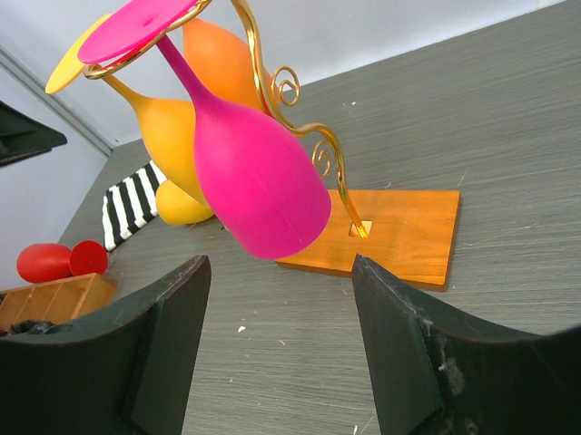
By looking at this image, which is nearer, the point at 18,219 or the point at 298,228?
the point at 298,228

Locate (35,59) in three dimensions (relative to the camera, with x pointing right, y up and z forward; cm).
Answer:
(-58.4, 38.0, 82.5)

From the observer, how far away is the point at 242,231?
24.7cm

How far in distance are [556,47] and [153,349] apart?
632mm

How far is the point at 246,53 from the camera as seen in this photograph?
356 millimetres

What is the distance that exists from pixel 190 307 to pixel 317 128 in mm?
244

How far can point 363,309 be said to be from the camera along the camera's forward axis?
0.131 m

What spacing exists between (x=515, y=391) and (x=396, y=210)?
0.395 m

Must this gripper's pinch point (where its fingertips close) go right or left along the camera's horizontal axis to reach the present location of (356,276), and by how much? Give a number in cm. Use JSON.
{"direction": "right", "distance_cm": 3.1}

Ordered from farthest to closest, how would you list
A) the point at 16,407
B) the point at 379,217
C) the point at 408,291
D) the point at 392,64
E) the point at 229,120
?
the point at 392,64, the point at 379,217, the point at 229,120, the point at 408,291, the point at 16,407

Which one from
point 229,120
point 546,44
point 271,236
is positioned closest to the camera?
point 229,120

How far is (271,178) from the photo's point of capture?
8.64 inches

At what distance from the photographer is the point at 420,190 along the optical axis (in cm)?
45.5

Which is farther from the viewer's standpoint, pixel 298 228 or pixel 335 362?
pixel 335 362

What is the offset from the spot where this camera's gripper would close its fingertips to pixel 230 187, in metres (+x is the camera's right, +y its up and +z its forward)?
(-0.032, 0.039, 0.071)

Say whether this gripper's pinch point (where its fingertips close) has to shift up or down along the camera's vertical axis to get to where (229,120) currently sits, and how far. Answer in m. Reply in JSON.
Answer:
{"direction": "up", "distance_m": 0.077}

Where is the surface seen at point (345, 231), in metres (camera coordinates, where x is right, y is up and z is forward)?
(0.075, -0.013, 0.448)

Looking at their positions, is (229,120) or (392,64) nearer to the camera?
(229,120)

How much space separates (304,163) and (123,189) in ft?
2.250

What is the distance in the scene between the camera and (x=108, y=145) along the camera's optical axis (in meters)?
1.016

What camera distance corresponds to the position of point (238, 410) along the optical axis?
0.398m

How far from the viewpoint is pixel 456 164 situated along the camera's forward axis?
1.488 feet

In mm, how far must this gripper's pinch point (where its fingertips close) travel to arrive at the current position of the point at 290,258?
316

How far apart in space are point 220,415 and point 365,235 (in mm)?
269

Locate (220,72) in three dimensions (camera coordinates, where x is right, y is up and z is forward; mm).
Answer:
(-64, 145, 344)

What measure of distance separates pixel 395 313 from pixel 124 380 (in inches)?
2.60

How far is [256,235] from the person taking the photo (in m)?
0.245
